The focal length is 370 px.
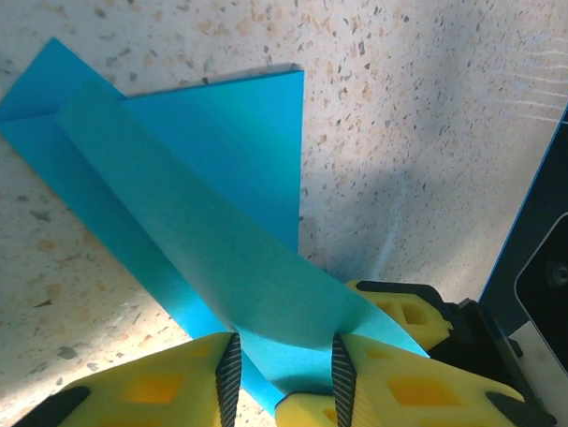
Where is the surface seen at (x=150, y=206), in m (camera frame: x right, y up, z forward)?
(-0.027, 0.001, 0.074)

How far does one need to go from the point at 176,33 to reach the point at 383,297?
0.397ft

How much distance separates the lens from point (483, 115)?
0.242 m

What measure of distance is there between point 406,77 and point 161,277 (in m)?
0.124

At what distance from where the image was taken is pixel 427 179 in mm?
212

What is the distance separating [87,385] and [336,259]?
0.394 ft

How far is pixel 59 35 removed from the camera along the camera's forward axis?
6.2 centimetres

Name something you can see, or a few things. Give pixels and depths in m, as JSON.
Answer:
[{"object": "paper", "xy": [220, 141], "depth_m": 0.095}]

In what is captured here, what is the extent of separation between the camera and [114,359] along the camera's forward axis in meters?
0.097

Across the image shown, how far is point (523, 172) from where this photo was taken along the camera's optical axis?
17.00 inches

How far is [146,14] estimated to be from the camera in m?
0.071

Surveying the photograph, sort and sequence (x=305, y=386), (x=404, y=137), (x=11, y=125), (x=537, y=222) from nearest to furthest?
1. (x=11, y=125)
2. (x=305, y=386)
3. (x=404, y=137)
4. (x=537, y=222)

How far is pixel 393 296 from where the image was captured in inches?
5.95

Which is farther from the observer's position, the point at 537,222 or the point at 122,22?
the point at 537,222

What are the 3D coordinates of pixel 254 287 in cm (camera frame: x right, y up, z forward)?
(-0.7, -1.7, 8.5)

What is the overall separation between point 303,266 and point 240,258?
1.4 cm

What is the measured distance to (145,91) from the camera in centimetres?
7.6
